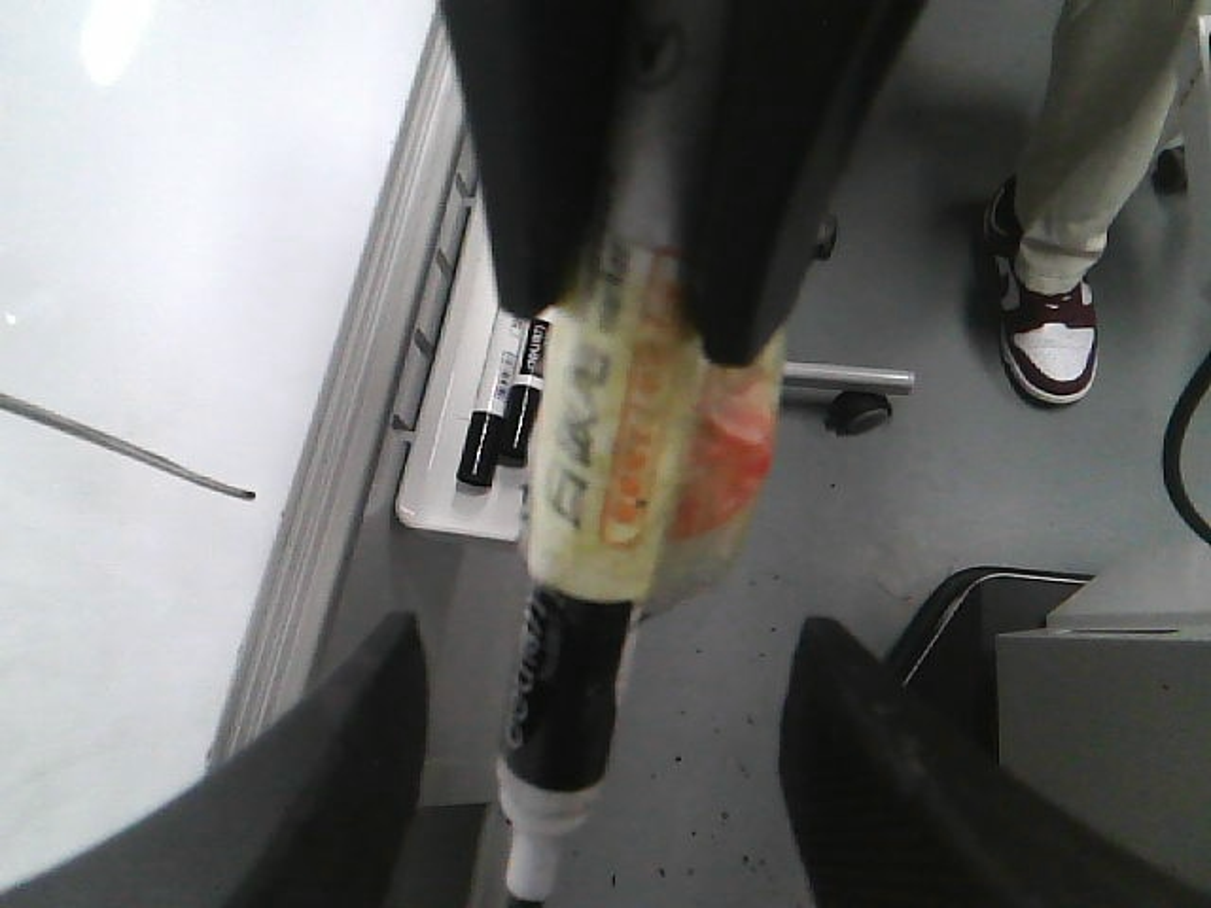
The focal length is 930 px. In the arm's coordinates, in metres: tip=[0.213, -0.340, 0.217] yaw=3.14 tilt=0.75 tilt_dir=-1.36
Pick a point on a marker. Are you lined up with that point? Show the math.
Marker: at (570, 702)
Spot straight below the gripper: (603, 681)
Error right in the picture ≈ -0.004 m
Error up in the picture ≈ -0.003 m
Picture right, in the arm's axes = (cos(yaw), sin(yaw)) = (cos(3.14), sin(3.14)) = (-1.000, 0.002)
Picture up, in the arm's axes = (-sin(yaw), cos(yaw)) = (-0.002, -1.000)
Move = error right × picture right + error up × picture up = -0.004 × (-1.000, 0.002) + (-0.003) × (-0.002, -1.000) = (0.004, 0.003) m
New position = tip + move = (0.213, -0.340) + (0.004, 0.003) = (0.217, -0.337) m
Length of the move = √(0.004² + 0.003²) = 0.005 m
Lined up (within 0.02 m)? 0.005 < 0.02, so yes
